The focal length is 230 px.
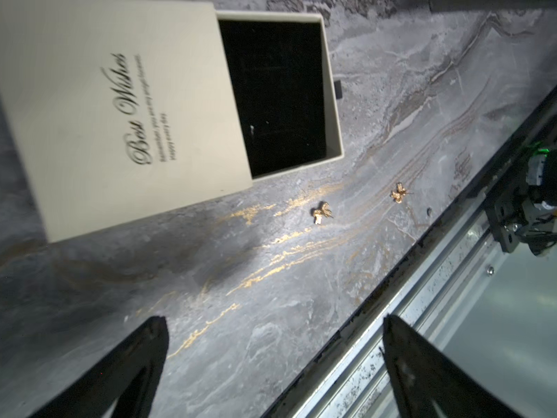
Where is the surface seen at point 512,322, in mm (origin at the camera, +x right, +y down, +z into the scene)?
(282, 127, 291)

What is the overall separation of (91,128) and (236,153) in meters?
0.057

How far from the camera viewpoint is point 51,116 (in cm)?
8.1

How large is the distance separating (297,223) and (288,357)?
91mm

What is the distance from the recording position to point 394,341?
0.092 meters

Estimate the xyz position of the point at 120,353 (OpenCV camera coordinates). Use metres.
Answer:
(-0.048, 0.041, 0.073)

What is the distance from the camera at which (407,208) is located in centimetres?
20.8

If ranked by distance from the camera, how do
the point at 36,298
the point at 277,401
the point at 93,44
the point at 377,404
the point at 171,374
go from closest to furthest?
the point at 93,44 < the point at 36,298 < the point at 171,374 < the point at 277,401 < the point at 377,404

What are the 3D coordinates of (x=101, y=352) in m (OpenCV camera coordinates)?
(-0.093, 0.070, 0.125)

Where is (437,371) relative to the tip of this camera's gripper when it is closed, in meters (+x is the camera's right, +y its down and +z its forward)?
(0.046, -0.003, -0.028)

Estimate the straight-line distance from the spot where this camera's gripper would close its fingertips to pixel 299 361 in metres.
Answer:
0.099

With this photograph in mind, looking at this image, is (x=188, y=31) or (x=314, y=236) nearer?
(x=188, y=31)

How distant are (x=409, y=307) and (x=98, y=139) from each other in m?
0.253

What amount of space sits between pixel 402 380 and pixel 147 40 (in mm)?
157

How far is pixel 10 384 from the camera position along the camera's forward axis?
112 mm

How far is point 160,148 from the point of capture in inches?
3.84

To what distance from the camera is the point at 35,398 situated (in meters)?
0.116

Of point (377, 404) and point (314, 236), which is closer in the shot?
point (314, 236)

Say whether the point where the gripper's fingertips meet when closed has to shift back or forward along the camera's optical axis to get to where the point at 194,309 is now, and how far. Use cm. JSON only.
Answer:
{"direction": "forward", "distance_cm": 4.4}

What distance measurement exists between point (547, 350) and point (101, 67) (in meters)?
0.558

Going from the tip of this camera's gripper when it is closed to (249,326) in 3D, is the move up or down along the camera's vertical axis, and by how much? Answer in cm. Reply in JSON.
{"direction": "down", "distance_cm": 2.6}

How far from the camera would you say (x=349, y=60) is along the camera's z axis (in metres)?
0.170

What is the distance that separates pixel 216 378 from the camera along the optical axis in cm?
15.2

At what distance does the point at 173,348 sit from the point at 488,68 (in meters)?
0.368

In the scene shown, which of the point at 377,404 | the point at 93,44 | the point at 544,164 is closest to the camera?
the point at 93,44

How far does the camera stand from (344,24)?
165 mm

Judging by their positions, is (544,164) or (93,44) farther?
(544,164)
